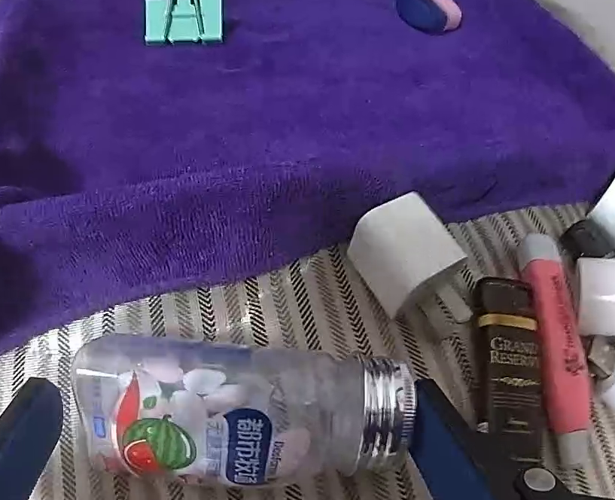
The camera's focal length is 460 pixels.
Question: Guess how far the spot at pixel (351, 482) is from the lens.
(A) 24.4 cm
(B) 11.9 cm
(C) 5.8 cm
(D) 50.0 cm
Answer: B

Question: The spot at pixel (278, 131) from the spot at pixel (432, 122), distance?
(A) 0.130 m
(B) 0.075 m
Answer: B

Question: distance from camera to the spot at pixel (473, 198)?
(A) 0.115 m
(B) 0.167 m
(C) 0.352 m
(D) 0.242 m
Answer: B

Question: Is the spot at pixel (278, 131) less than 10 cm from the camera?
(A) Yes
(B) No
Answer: B

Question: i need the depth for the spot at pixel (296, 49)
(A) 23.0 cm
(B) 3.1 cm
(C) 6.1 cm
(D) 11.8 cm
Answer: A

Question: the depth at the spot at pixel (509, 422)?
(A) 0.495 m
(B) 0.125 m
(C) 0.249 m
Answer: B

